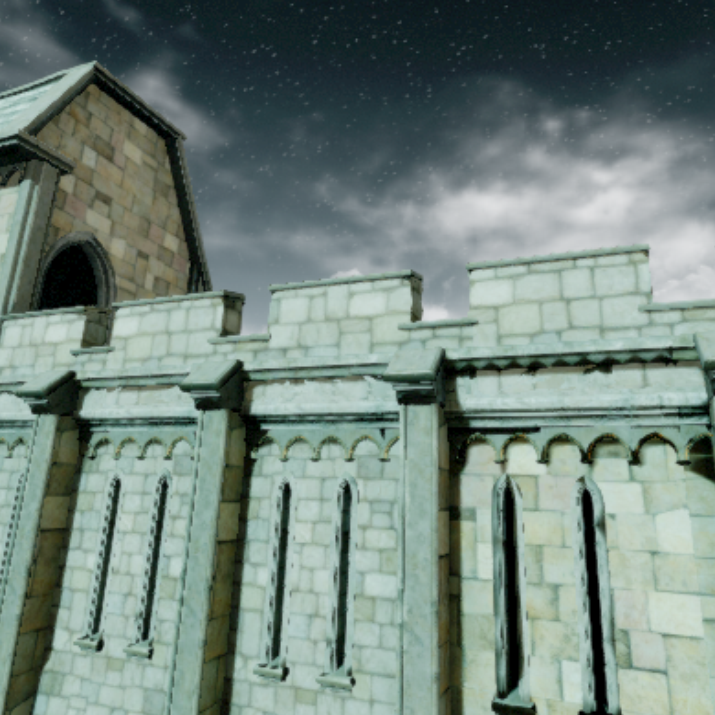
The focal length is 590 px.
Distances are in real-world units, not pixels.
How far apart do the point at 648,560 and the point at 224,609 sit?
5638mm

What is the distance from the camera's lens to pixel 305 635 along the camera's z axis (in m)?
8.28

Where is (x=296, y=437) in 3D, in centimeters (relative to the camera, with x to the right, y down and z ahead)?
(-89, 114, 887)

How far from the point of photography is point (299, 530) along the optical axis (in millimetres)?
8608

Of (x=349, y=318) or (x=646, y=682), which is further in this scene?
(x=349, y=318)

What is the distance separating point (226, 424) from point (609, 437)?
207 inches

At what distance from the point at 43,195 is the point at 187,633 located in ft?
31.0

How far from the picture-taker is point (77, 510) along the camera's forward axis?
10.3 meters

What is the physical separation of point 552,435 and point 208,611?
515 cm

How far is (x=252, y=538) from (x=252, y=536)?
0.02m

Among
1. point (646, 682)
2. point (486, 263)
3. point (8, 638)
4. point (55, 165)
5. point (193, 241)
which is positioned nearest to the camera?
point (646, 682)

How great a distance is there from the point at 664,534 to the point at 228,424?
5895mm

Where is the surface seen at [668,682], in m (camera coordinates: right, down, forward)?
(3.37, 3.48, 6.52)

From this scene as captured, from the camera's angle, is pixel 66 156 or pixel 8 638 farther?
pixel 66 156

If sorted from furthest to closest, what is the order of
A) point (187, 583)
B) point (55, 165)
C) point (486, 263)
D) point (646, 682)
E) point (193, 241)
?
point (193, 241)
point (55, 165)
point (187, 583)
point (486, 263)
point (646, 682)

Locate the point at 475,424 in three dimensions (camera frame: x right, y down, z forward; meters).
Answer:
(1.58, 0.86, 7.83)

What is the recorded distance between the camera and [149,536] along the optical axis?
9.62 meters

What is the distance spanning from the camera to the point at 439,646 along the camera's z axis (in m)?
7.11

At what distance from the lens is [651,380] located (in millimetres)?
6904

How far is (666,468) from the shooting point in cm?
689

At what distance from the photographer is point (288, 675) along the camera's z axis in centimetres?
826

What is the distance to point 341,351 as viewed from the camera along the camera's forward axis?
8.68 meters

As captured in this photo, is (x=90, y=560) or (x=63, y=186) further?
(x=63, y=186)
